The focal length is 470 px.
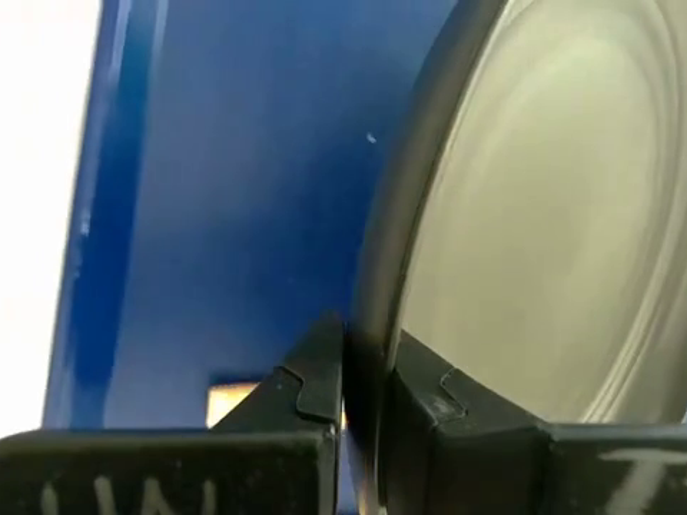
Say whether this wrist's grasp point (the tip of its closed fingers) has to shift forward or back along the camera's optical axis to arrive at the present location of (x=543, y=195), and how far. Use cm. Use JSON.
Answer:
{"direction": "forward", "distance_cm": 3.2}

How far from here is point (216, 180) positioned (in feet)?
0.718

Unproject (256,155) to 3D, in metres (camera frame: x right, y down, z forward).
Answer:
(-0.042, -0.050, 0.225)

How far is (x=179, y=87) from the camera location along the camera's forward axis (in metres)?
0.209

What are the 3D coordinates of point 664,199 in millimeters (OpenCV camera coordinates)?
(117, -21, 175)

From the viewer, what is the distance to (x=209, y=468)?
0.034m

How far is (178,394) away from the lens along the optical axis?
0.217 metres

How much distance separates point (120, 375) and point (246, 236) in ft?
0.282

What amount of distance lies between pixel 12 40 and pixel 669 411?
1.030 ft

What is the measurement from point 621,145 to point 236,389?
186 mm

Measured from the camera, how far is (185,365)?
21.7 centimetres

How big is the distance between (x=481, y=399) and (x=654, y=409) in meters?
0.171

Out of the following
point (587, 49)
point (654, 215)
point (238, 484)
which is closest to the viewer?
point (238, 484)

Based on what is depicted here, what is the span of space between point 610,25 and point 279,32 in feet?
0.480

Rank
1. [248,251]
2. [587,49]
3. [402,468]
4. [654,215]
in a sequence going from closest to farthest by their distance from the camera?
[402,468], [587,49], [654,215], [248,251]

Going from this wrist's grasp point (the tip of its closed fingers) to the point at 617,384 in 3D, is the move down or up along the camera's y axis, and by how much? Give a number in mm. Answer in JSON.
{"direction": "down", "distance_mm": 31}

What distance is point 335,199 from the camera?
237 millimetres

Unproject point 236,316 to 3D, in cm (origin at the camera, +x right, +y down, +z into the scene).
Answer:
(-5.2, 2.9, 22.4)

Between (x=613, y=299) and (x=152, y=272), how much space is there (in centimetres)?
18.9

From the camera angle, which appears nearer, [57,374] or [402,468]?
[402,468]

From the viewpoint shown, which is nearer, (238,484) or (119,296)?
(238,484)

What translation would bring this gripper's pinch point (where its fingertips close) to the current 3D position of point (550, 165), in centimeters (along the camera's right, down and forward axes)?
(5.6, -4.5, 3.0)

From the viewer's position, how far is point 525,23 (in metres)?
0.118

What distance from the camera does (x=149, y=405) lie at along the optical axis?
213 mm

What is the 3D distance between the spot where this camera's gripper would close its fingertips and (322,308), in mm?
128

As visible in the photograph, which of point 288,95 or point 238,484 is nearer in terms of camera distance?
point 238,484

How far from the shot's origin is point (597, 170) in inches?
5.96
